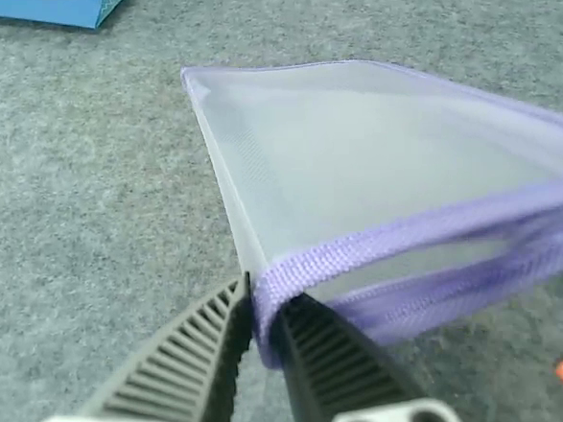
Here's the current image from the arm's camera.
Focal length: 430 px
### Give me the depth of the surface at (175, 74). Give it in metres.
0.314 m

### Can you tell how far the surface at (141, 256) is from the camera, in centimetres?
23.5 cm

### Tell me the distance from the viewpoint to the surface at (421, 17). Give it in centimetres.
33.3 cm

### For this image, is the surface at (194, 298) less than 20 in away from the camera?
yes

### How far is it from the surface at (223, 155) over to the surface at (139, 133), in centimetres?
9.2 cm

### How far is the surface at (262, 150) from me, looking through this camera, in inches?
8.8 in

